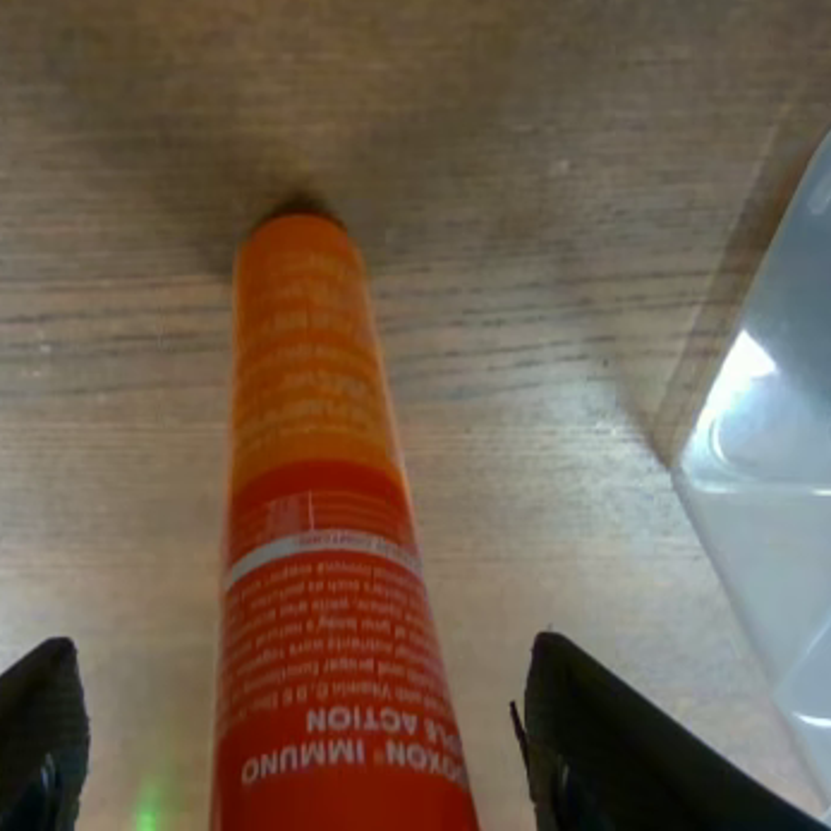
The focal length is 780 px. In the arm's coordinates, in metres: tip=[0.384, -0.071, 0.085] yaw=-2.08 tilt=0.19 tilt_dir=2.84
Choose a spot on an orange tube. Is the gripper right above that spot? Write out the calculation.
Orange tube: pixel (338, 750)
Where the gripper would land: (293, 289)
Offset right in the picture: about 0.002 m
Offset up in the picture: about 0.018 m (as if seen from straight overhead; perspective puts the point's pixel below the landing spot)
Picture right, in the arm's axes = (cos(yaw), sin(yaw)) = (cos(-2.08), sin(-2.08)) = (-0.487, -0.873)
Picture up, in the arm's axes = (-sin(yaw), cos(yaw)) = (0.873, -0.487)
Move = offset right * picture right + offset up * picture up = 0.002 * (-0.487, -0.873) + 0.018 * (0.873, -0.487) = (0.015, -0.011) m
Target = tip + move = (0.384, -0.071) + (0.015, -0.011) = (0.399, -0.082) m
Distance to move = sqrt(0.015^2 + (-0.011)^2) = 0.019 m
Lined up (within 0.02 m)? 0.019 < 0.02, so yes
